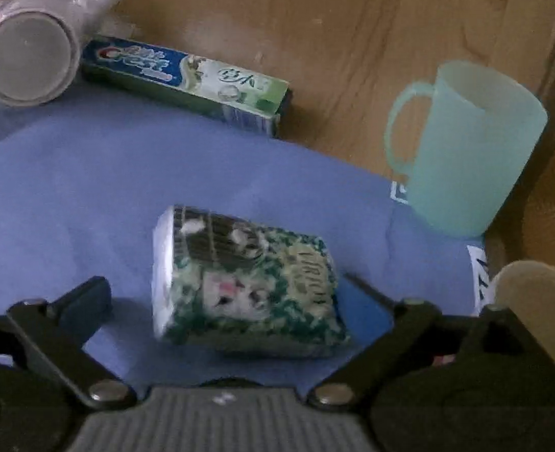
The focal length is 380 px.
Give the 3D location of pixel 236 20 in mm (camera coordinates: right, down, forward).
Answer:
(-32, -185, 308)

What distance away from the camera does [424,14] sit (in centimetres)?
25.4

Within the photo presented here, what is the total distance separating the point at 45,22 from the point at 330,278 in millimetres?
274

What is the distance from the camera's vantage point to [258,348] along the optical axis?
0.424 feet

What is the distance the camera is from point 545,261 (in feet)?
0.846

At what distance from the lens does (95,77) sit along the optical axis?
0.970 ft

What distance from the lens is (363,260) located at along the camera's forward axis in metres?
0.203

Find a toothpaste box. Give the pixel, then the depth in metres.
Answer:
[186,82], 0.283 metres

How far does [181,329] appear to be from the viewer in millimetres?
113

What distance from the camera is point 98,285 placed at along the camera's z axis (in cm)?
11.7

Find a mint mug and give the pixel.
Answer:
(466, 148)

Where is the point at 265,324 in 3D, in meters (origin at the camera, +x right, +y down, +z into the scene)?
(-0.003, 0.032, 0.121)

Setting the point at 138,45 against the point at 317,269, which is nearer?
the point at 317,269

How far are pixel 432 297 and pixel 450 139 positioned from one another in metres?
0.097

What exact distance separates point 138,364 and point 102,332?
0.068 ft

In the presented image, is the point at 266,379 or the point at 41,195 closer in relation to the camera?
the point at 266,379

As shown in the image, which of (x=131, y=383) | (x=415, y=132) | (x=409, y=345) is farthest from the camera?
(x=415, y=132)

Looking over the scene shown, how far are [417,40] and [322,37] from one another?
0.267 feet

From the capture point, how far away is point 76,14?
24.5 centimetres
